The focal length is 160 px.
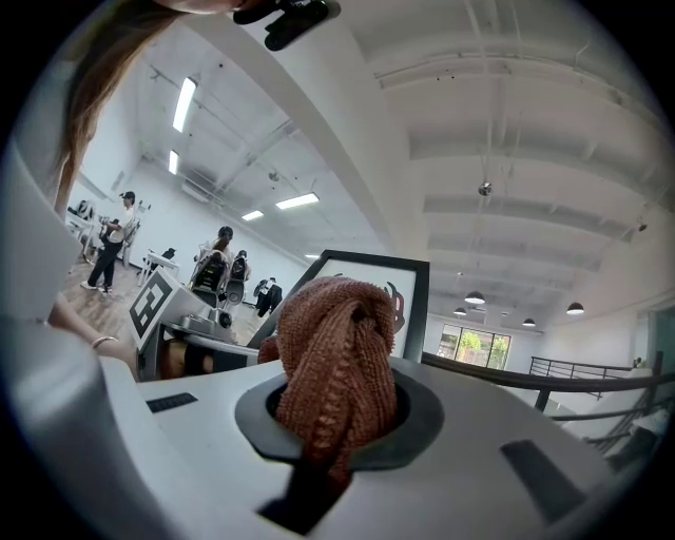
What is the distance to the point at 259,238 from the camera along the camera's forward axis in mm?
6601

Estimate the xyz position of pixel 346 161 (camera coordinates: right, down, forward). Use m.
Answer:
(0.035, -0.883, 1.135)

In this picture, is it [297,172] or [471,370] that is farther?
[297,172]

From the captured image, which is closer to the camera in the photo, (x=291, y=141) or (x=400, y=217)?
(x=400, y=217)

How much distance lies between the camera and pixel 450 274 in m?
5.598

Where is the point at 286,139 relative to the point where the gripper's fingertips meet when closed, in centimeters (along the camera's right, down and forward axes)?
(-109.0, -264.9, 241.1)

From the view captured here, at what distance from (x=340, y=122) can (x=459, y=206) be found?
3328 mm

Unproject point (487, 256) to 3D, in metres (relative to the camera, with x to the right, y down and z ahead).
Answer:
(4.389, -0.448, 3.818)

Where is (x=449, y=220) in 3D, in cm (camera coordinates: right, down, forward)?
(263.9, -124.5, 339.0)

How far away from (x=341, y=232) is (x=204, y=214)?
17.451ft

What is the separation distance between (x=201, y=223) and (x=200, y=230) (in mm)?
282

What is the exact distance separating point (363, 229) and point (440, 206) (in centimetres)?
255.7

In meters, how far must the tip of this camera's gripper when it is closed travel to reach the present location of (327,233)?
6.256

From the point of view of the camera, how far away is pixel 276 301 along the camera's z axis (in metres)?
2.854

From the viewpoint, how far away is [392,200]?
1.922m

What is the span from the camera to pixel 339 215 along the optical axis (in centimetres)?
484.8

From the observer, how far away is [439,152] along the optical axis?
1964mm

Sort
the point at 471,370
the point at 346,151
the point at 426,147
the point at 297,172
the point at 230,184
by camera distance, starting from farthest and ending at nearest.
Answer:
1. the point at 230,184
2. the point at 297,172
3. the point at 426,147
4. the point at 346,151
5. the point at 471,370

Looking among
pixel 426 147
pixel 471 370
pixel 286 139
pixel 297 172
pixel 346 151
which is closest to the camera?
pixel 471 370

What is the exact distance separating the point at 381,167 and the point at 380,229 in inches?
29.31

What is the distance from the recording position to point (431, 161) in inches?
89.11

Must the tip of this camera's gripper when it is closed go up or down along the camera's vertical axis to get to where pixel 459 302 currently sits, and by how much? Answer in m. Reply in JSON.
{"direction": "down", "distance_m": 1.341}

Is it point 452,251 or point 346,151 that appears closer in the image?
point 346,151

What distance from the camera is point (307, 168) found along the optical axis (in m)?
3.308

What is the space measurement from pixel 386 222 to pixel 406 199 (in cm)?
100.3

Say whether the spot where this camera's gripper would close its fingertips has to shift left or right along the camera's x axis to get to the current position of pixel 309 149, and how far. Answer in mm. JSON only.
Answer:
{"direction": "left", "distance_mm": 657}

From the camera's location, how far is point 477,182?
7.267ft
